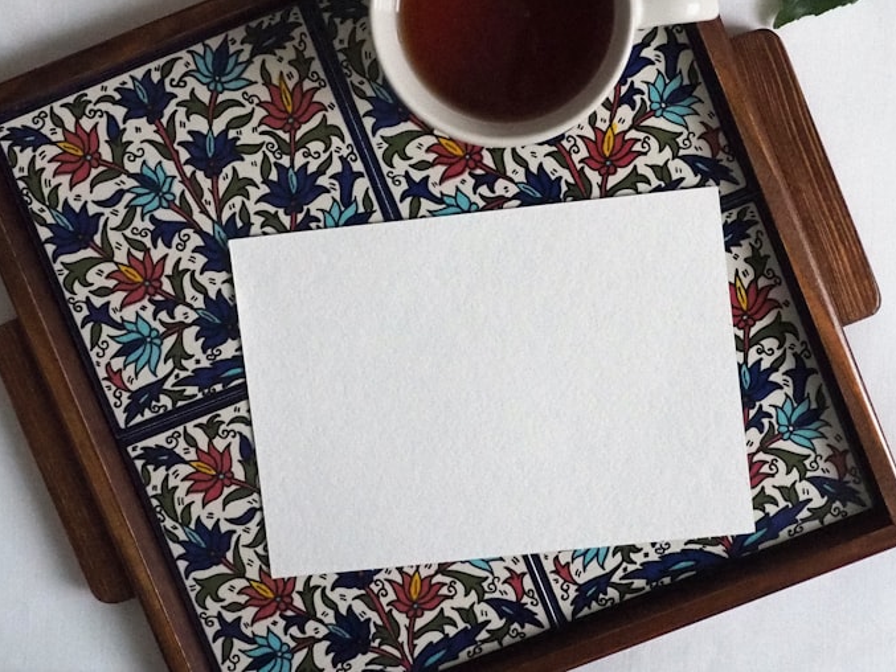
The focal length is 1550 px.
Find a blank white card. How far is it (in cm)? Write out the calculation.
Position in the image: (492, 382)
Edge pixels: (250, 406), (735, 363)
Size in the image = √((735 − 250)² + (406 − 363)²) = 487 px
Actual size ≈ 17.3 cm
Depth = focal length × actual size / size in the image = 1550 × 17.3 / 487 = 55.1 cm
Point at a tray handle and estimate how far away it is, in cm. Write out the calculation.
Position in the image: (806, 173)
Edge pixels: (751, 33), (864, 316)
Size in the image = √((864 − 751)² + (316 − 33)²) = 305 px
Actual size ≈ 11.1 cm
Depth = focal length × actual size / size in the image = 1550 × 11.1 / 305 = 56.4 cm
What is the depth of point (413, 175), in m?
0.547
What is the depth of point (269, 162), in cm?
54.4
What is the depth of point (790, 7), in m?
0.560
